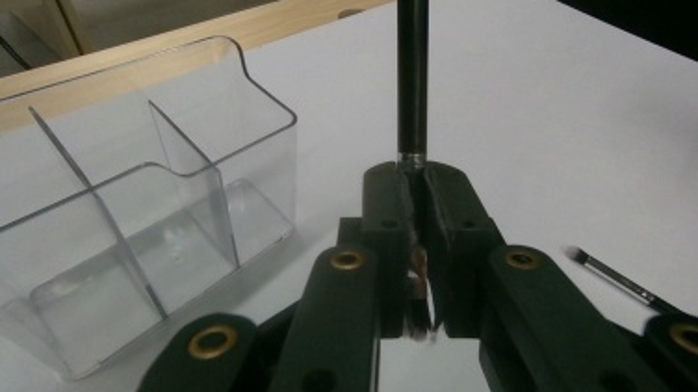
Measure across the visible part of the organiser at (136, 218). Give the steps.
True size: about 11.4 cm
Edge pixels: (94, 74), (167, 316)
Size in the image = sqrt((167 - 94)^2 + (316 - 74)^2) = 253 px
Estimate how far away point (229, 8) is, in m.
1.750
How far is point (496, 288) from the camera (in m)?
0.068
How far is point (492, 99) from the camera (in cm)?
36.9
